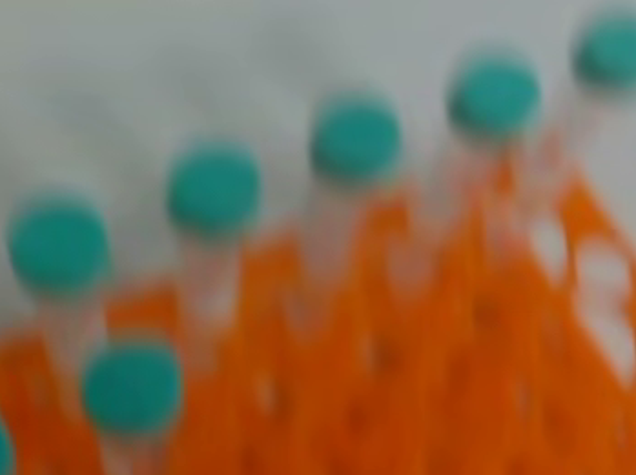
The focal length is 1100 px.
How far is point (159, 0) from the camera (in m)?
0.399
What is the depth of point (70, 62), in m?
0.384
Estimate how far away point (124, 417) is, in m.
0.253
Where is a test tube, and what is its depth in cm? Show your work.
Pixel: (133, 383)
Edge pixels: (92, 422), (174, 422)
Apparent size = 174 - 92 = 82 px
Actual size: about 1.9 cm
Depth = focal length * actual size / apparent size = 1100 * 1.9 / 82 = 25.5 cm
